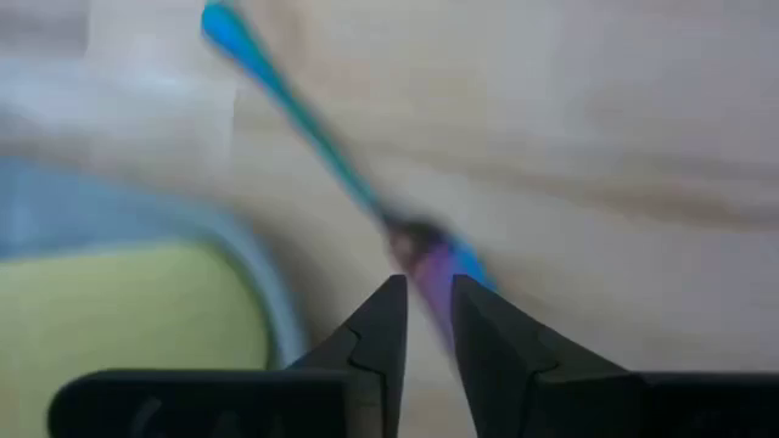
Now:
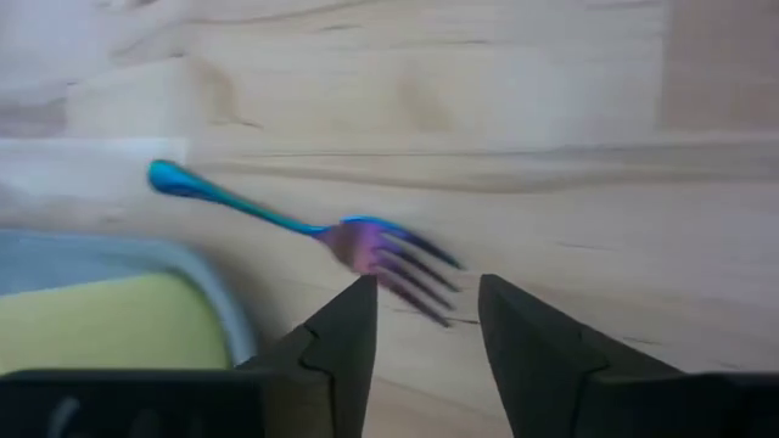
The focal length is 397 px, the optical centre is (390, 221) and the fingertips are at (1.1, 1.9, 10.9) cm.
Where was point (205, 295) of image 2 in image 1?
[246, 274]
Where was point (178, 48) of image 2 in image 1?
out of view
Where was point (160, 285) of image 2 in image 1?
[197, 256]
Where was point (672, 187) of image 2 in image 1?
out of view
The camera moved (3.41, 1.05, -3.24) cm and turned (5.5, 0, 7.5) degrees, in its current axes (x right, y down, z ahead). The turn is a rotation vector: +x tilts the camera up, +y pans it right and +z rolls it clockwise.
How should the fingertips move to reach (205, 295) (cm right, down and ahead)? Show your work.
Match in image 1: (246, 274)
Lens distortion: small
Without the rotation = (246, 274) rotated by (-5.5, 0, -7.5) degrees = (254, 332)
Parallax in x = 254 − 205 = 49 px
Pixels from centre = 254 − 390 = -136 px
Depth = (focal length × move right − pixels from centre × move ahead) / parallax = (397 × 3.41 − (-136) × (-3.24)) / 49 = (1353.77 − 440.64) / 49 = 913.13 / 49 = 18.6 cm
Right of the camera = (x − centre x) × depth / focal length = (205 − 390) × 18.6 / 397 = -8.7 cm
Down from the camera = (y − centre y) × depth / focal length = (295 − 221) × 18.6 / 397 = 3.5 cm
From the fingertips = (right, down, depth) − fingertips = (-8.7, 3.5, 18.6) − (1.1, 1.9, 10.9) = (-9.8, 1.6, 7.7) cm
Is that point where the fingertips would close? no
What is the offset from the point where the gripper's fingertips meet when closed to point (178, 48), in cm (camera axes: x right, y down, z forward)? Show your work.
Match in image 1: out of view, so can't triangulate
Depth by eye ≈ 22.4 cm
Right of the camera ≈ -12.1 cm
Down from the camera ≈ -9.9 cm
From the fingertips = (right, down, depth) − fingertips = (-12.1, -9.9, 22.4) − (1.1, 1.9, 10.9) = (-13.2, -11.8, 11.5) cm
Is that point where the fingertips would close? no
